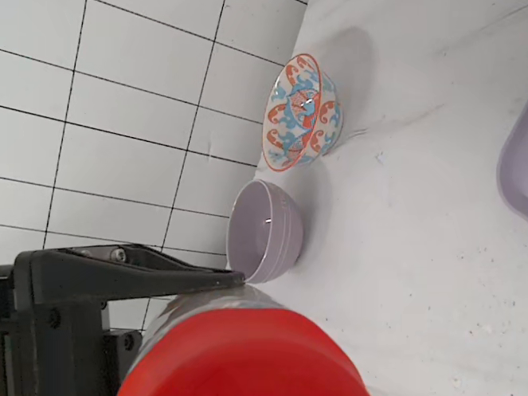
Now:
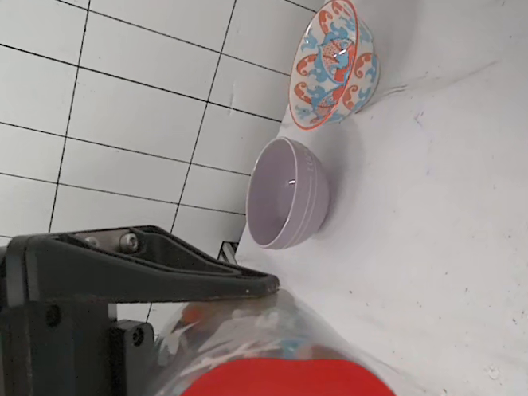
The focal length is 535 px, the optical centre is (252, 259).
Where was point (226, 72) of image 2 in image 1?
[203, 123]
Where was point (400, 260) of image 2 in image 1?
[370, 286]
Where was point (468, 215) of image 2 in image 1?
[426, 241]
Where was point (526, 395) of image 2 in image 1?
out of view
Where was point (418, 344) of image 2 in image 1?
[389, 363]
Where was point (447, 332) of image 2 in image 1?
[414, 349]
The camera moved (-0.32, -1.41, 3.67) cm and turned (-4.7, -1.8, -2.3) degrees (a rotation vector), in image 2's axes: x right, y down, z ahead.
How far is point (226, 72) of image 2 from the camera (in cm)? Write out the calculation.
Same point in image 1: (203, 123)
Lens distortion: small, but non-square pixels can throw off triangulation
Estimated depth ~ 70.4 cm
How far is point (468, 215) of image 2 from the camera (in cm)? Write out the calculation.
Same point in image 1: (426, 241)
Lens distortion: small
Without the rotation = (426, 241) rotated by (4.7, 1.8, 2.3) degrees = (447, 204)
Disparity in x = 447 - 468 = -21 px
Pixels from centre = 447 - 252 = 195 px
Depth = (focal length * move right - pixels from centre * move ahead) / disparity = (535 * (-0.32) - 195 * 3.67) / (-21) = (-171.2 - 715.65) / (-21) = -886.85 / (-21) = 42.2 cm
